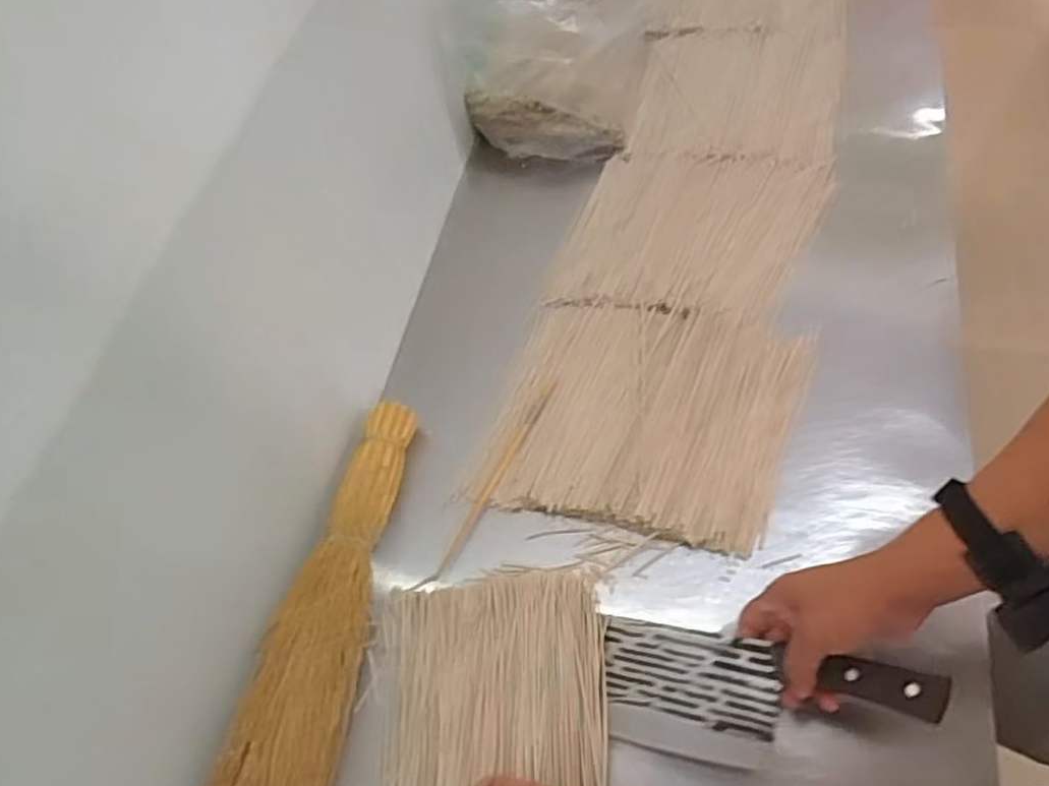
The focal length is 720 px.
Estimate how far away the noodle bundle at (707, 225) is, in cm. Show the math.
Edges: (575, 223), (808, 241)
Actual size ≈ 27.6 cm
Size in the image = √((808 − 575)² + (241 − 223)²) = 234 px
Depth = focal length × actual size / size in the image = 720 × 27.6 / 234 = 84.9 cm
